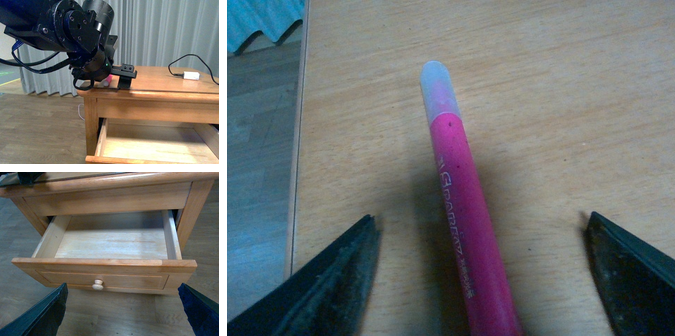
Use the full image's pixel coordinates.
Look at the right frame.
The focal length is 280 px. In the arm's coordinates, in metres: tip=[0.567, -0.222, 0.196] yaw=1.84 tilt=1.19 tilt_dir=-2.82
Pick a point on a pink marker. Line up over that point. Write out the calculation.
Pink marker: at (461, 209)
Going straight down, the gripper lands at: (475, 230)
Gap right in the picture ≈ -0.005 m
Gap up in the picture ≈ 0.005 m
Picture right, in the arm's axes = (cos(yaw), sin(yaw)) = (cos(1.84), sin(1.84)) = (-0.266, 0.964)
Picture up, in the arm's axes = (-sin(yaw), cos(yaw)) = (-0.964, -0.266)
Move = gap right × picture right + gap up × picture up = -0.005 × (-0.266, 0.964) + 0.005 × (-0.964, -0.266) = (-0.003, -0.006) m
Goal = tip + move = (0.567, -0.222) + (-0.003, -0.006) = (0.564, -0.228) m
Length of the move = √((-0.003)² + (-0.006)²) = 0.007 m
Lined up to begin with (within 0.02 m)? 0.007 < 0.02, so yes
